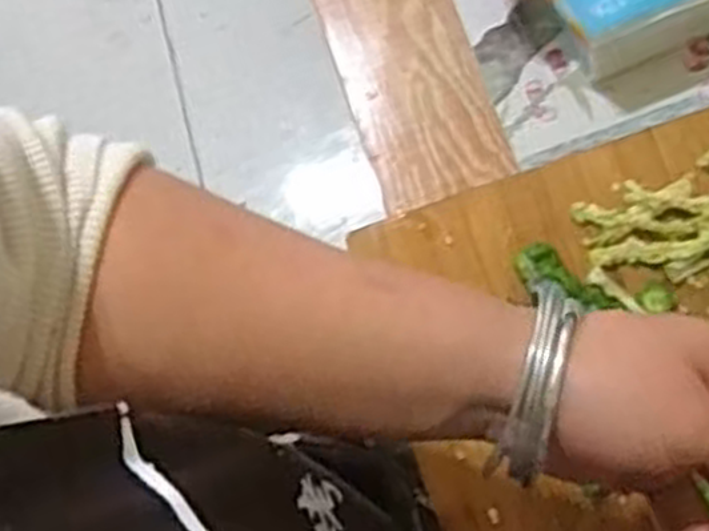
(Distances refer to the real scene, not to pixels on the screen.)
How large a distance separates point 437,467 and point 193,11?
106.6cm

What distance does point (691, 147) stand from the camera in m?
0.529

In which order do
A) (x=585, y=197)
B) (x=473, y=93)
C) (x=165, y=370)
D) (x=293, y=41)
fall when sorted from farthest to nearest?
(x=293, y=41), (x=473, y=93), (x=585, y=197), (x=165, y=370)

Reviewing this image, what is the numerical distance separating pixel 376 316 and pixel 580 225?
22.3cm

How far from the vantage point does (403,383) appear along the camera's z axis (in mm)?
339

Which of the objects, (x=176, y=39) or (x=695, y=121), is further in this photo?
(x=176, y=39)

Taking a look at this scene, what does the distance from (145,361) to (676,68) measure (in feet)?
1.208

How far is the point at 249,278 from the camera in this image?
343mm

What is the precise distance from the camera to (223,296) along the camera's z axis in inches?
13.41

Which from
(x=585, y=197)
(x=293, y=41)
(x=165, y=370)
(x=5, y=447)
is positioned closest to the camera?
(x=5, y=447)

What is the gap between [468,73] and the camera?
1.941ft

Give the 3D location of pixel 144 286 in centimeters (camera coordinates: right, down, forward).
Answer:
(-6.6, 0.6, 33.9)

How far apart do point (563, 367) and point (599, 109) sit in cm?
28.7

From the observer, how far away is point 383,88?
59.8 cm

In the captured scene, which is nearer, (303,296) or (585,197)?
(303,296)

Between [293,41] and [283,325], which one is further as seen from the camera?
[293,41]

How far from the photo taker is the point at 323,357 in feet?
1.112

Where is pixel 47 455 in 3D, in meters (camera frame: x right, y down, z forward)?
(-0.064, 0.039, 0.230)

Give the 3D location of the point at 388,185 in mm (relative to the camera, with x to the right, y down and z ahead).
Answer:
(19, -45, 584)

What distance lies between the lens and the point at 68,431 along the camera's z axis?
0.239 meters

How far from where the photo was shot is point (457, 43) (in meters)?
0.594

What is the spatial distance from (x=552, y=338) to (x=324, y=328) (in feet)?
0.242

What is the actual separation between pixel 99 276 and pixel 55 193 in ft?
0.097
